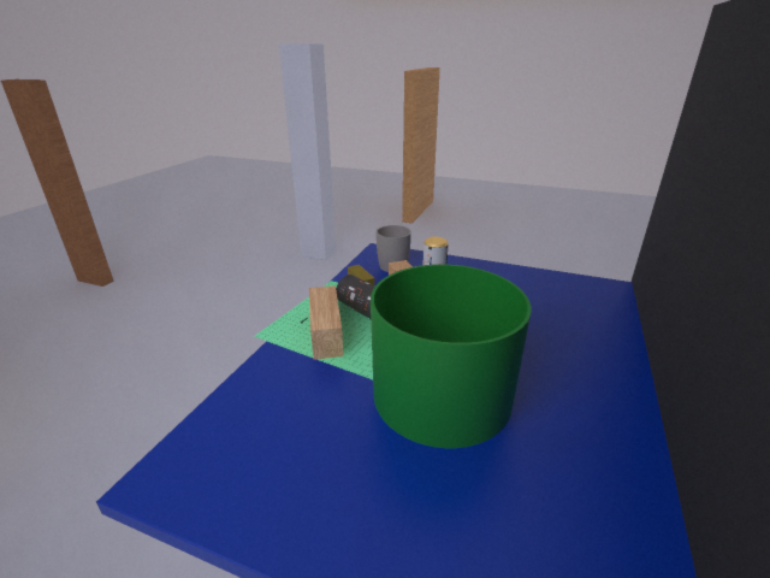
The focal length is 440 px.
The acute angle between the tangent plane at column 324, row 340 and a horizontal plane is 90°.
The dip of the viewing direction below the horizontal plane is 29°.
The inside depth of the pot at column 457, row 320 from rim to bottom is 17.9cm.
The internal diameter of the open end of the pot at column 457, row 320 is 21.9cm.
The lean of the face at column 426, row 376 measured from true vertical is 1°.
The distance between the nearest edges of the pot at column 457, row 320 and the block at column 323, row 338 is 8.5cm.
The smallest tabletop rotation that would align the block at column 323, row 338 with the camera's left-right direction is 80°.
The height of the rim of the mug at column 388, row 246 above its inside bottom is 9.4cm.
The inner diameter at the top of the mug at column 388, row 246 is 8.1cm.
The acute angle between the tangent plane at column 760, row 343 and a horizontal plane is 90°.
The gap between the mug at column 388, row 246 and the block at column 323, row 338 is 21.4cm.
